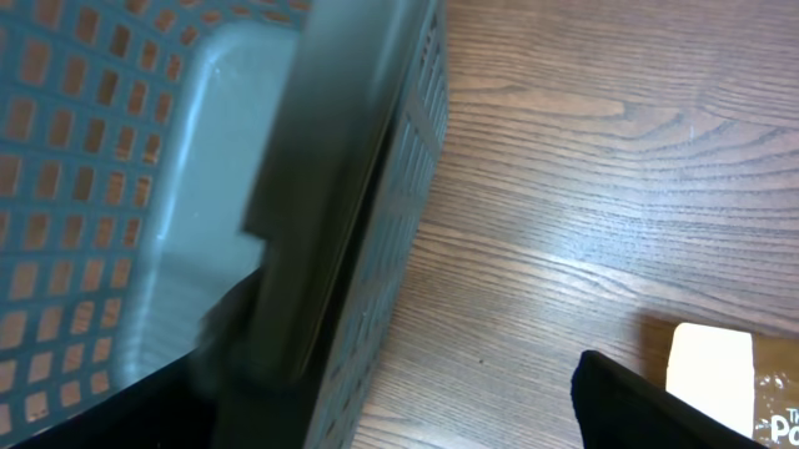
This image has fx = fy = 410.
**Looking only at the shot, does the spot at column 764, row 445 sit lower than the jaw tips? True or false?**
True.

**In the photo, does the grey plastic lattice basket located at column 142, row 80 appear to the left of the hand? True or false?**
True

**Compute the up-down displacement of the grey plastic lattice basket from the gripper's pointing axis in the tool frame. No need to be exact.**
Roughly 0.04 m up.

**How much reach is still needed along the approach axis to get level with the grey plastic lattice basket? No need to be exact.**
Estimated 0.26 m.

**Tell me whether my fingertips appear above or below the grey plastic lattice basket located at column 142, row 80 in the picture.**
The fingertips appear below the grey plastic lattice basket located at column 142, row 80 in the picture.

